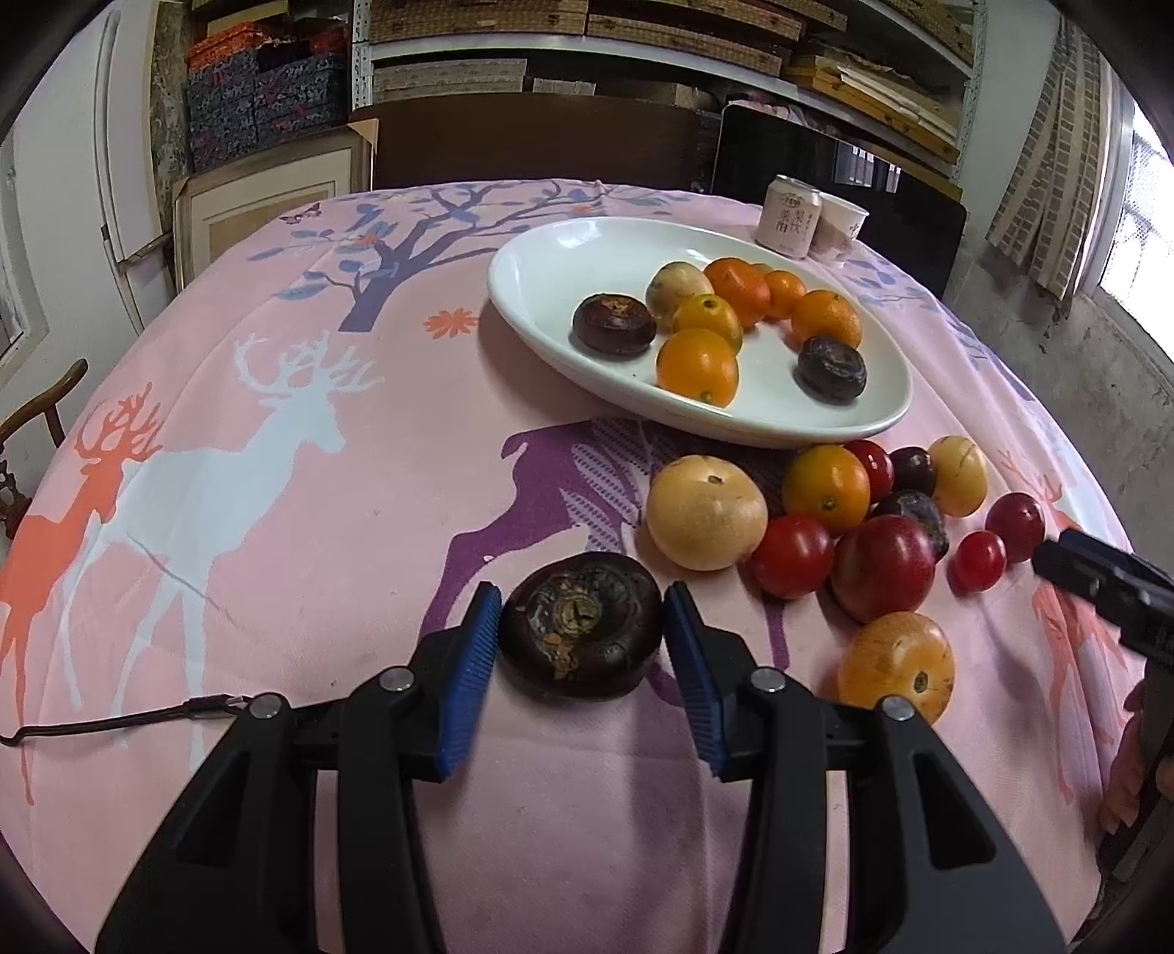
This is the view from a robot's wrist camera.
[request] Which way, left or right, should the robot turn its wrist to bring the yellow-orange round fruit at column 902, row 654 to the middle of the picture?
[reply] Right.
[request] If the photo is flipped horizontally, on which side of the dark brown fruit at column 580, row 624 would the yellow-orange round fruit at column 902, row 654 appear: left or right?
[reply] Left.
